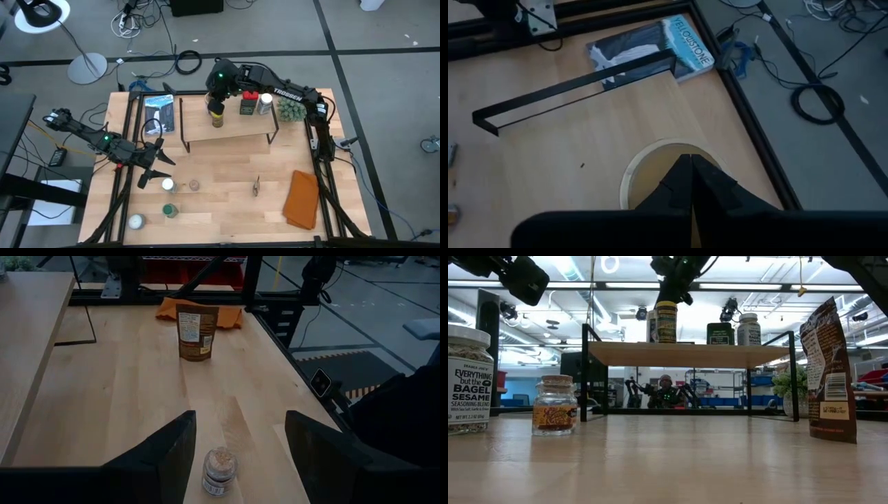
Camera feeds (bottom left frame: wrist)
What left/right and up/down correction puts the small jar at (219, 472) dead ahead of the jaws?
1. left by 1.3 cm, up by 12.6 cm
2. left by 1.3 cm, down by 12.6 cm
2
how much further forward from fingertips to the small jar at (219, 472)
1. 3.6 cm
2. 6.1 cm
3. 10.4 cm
3
